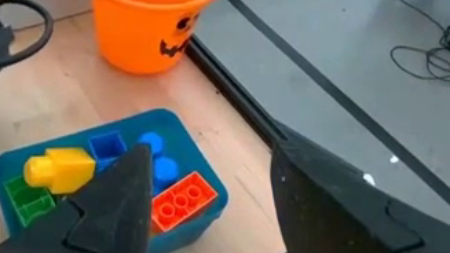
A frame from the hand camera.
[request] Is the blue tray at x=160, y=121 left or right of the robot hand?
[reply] left
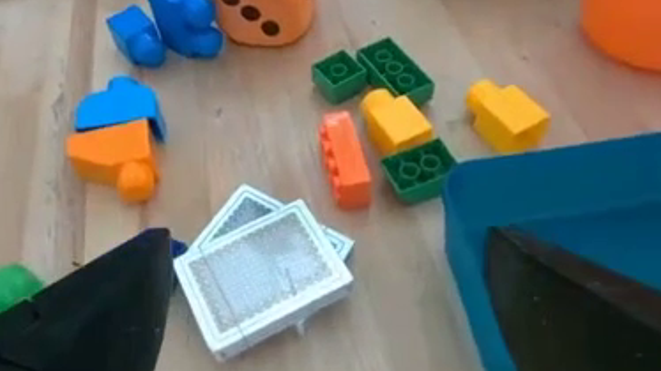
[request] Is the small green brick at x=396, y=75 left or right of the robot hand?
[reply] right
